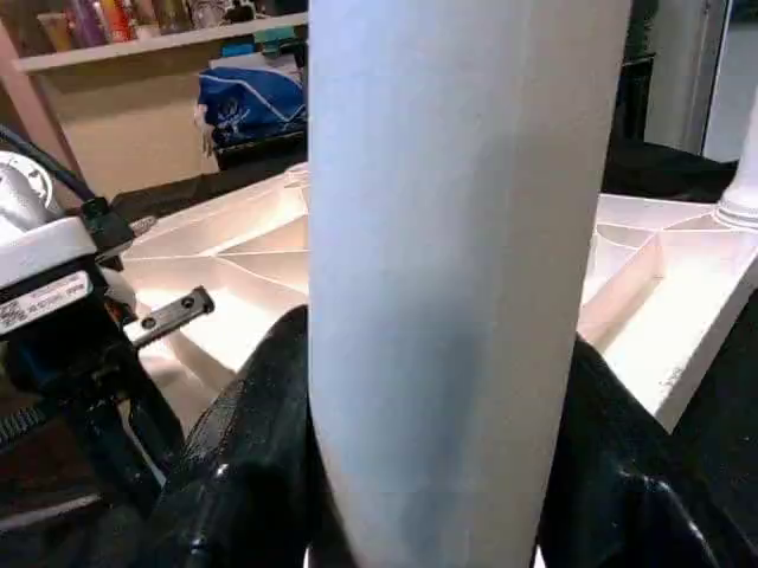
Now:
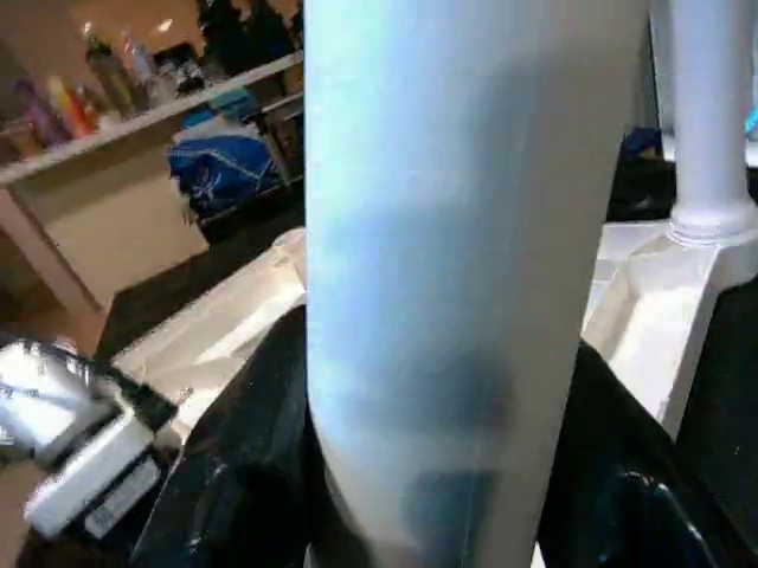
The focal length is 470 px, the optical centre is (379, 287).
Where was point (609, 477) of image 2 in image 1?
on the gripper
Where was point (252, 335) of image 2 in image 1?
[246, 240]
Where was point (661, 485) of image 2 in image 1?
on the gripper
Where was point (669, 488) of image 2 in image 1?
on the gripper
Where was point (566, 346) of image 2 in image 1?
on the gripper
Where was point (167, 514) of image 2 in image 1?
on the gripper
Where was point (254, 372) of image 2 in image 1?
on the gripper
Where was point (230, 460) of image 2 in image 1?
on the gripper
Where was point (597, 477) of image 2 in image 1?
on the gripper
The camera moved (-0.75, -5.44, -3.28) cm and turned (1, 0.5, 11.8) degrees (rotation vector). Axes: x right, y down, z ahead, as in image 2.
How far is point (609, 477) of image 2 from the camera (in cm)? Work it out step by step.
In image 1: it moves with the camera, so can't triangulate
Depth ≈ 6.4 cm
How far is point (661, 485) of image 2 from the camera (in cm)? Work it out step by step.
In image 1: it moves with the camera, so can't triangulate
Depth ≈ 5.9 cm
